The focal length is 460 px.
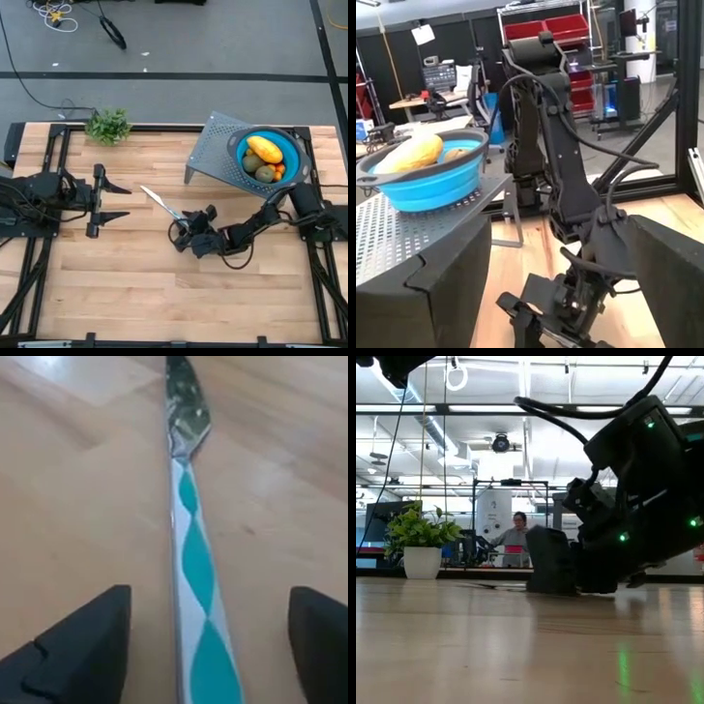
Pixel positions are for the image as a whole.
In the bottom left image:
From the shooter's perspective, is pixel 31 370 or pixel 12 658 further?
pixel 31 370

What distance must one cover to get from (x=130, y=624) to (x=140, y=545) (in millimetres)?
28

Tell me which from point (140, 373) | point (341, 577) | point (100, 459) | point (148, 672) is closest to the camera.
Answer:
point (148, 672)

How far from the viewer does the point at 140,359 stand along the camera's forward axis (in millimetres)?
211

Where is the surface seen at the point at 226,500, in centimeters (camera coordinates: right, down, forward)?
(1.6, -0.9, 13.7)

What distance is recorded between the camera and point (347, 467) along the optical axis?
146 mm

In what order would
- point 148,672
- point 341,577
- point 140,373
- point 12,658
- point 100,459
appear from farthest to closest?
point 140,373 > point 100,459 > point 341,577 > point 148,672 > point 12,658

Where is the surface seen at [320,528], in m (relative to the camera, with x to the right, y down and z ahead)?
(0.041, 0.000, 0.127)

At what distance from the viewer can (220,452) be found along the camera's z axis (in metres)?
0.155

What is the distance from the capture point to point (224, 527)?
129 millimetres

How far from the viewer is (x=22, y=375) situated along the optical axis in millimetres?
204

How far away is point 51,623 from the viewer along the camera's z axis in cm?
9.8

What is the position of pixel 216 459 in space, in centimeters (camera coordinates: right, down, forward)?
(1.4, -2.4, 15.3)

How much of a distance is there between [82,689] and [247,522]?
0.075 meters

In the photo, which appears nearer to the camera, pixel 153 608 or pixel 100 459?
pixel 153 608

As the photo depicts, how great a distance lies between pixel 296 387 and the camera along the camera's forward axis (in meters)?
0.186

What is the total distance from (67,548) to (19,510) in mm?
20

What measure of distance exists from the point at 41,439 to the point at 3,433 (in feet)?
0.053

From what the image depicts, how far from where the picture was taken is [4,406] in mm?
184

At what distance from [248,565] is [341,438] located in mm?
70

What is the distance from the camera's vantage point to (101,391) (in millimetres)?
190

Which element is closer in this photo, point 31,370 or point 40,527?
point 40,527

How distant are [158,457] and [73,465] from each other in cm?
2.8
